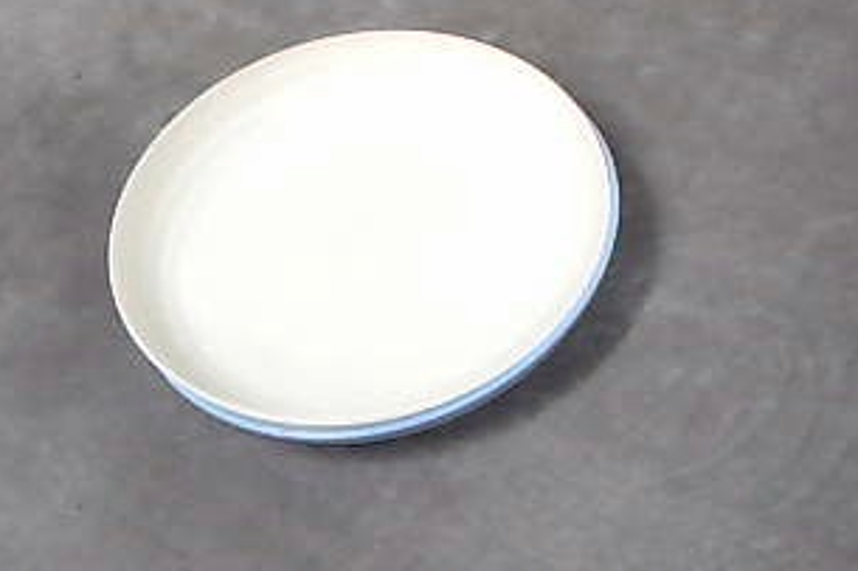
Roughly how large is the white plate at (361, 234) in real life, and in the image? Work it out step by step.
Physical span ≈ 19.9 cm
Edge pixels: (139, 347), (592, 121)
Apparent span = √((592 − 139)² + (347 − 121)²) = 506 px
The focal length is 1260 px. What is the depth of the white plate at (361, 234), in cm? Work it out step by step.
Depth = focal length × physical span / apparent span = 1260 × 19.9 / 506 = 49.6 cm
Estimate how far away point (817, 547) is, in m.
0.40
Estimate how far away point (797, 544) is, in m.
0.41
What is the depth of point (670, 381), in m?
0.45
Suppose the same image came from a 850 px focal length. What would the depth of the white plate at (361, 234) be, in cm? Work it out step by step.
Depth = focal length × physical span / apparent span = 850 × 19.9 / 506 = 33.4 cm
